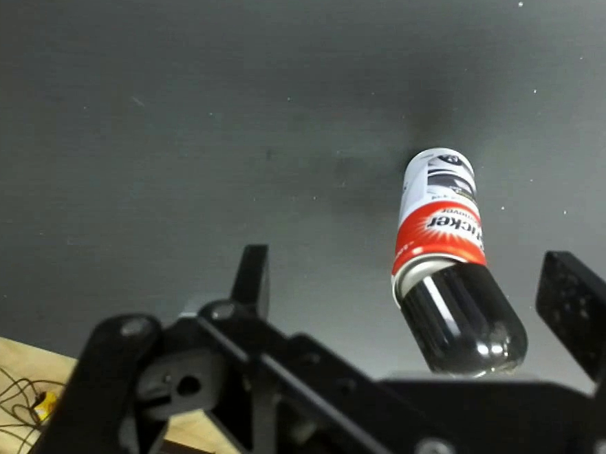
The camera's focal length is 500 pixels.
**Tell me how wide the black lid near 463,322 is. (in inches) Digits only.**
2

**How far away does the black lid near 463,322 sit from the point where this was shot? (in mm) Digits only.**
247

